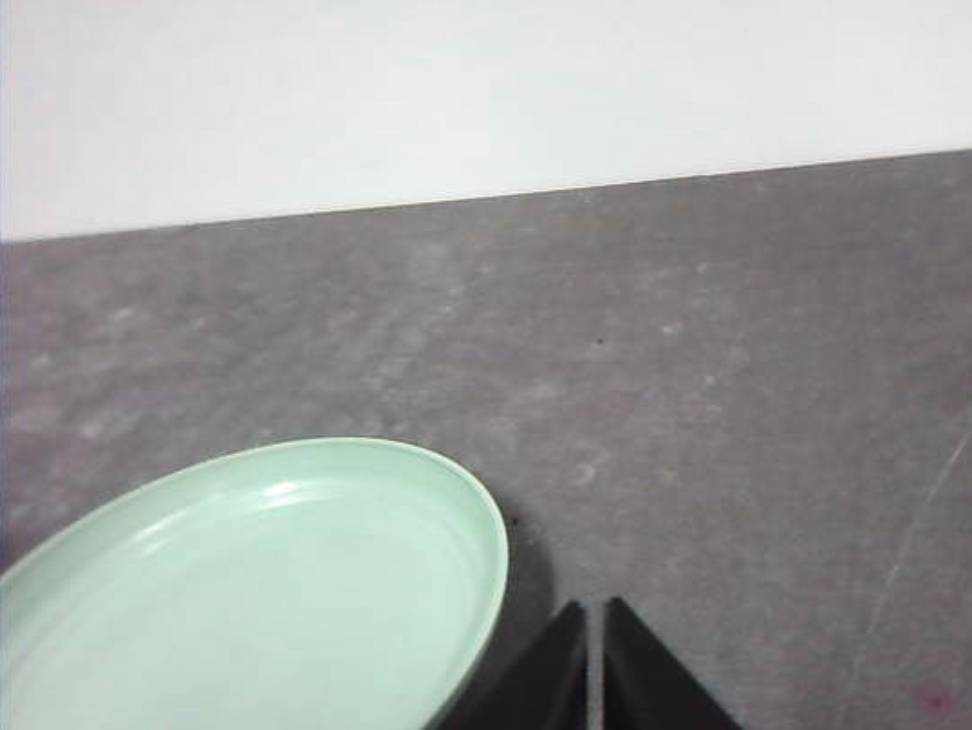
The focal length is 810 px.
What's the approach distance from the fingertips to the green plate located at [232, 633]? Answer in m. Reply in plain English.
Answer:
Around 0.151 m forward.
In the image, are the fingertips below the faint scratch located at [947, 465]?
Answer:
Yes.
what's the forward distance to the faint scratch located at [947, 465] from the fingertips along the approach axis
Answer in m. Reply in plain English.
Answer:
The faint scratch located at [947, 465]: 0.198 m.
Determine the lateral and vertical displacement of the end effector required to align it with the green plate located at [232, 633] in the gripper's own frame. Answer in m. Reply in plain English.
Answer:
Shift 0.133 m left and 0.107 m down.
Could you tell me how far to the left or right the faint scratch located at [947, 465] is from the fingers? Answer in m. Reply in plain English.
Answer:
0.143 m right or so.
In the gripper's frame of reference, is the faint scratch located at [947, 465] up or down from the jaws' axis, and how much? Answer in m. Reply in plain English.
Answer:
The gripper should go 0.060 m down.
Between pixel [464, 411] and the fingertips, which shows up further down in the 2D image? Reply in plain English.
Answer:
In the 2D image, the fingertips appear further down.
